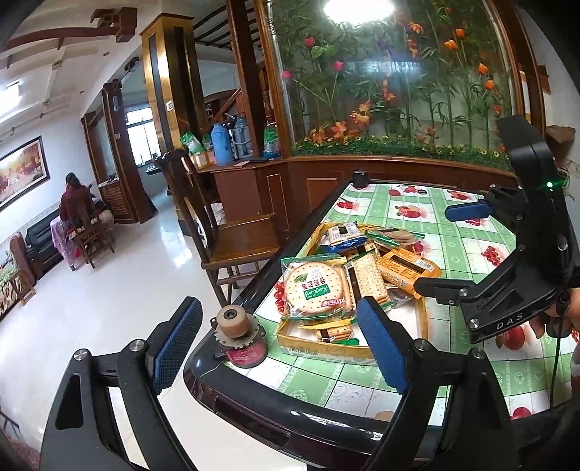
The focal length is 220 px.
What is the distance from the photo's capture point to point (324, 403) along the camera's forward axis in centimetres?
19.2

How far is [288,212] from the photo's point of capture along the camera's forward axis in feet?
5.769

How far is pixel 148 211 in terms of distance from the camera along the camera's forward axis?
132.15 inches

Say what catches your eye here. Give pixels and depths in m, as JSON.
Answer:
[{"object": "shallow yellow cardboard tray", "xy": [328, 350], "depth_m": 0.227}, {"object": "small black cap", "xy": [361, 178], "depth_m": 0.749}, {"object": "orange pack", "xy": [406, 266], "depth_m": 0.282}, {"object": "wooden chair", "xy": [225, 232], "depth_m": 1.249}, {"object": "round cracker pack", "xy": [313, 289], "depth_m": 0.271}]

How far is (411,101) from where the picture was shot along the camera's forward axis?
3.429 feet

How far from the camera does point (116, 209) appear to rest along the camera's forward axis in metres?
3.346

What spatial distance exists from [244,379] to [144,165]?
4.728 meters

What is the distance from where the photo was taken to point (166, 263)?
1997 mm

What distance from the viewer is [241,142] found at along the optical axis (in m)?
1.663

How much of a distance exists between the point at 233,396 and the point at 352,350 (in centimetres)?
14.9

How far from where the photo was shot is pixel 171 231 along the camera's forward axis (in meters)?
2.664

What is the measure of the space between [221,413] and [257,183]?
5.004 feet

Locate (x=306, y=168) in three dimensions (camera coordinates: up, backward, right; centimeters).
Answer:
(49.7, -154.1, 20.0)

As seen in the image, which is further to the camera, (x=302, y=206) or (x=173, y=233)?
(x=173, y=233)

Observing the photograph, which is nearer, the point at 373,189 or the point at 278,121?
the point at 373,189

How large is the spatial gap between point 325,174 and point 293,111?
0.529 meters

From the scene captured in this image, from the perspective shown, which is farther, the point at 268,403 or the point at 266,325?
the point at 266,325

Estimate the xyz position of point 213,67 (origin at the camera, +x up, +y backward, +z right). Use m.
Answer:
(3.622, -3.576, -1.392)
